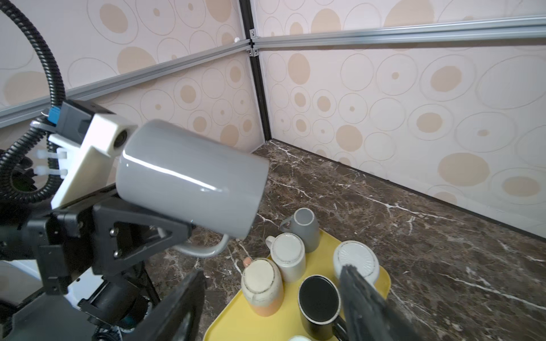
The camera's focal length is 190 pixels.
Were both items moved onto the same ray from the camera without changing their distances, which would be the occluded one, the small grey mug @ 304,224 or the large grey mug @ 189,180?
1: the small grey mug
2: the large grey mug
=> 1: the small grey mug
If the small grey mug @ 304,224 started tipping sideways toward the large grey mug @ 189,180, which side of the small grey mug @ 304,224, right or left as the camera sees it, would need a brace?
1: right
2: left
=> 2: left
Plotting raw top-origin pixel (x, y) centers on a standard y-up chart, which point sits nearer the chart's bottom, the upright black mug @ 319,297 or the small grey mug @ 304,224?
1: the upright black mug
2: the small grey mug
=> 2: the small grey mug
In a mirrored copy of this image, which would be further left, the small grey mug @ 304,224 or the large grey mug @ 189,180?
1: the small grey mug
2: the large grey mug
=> 1: the small grey mug
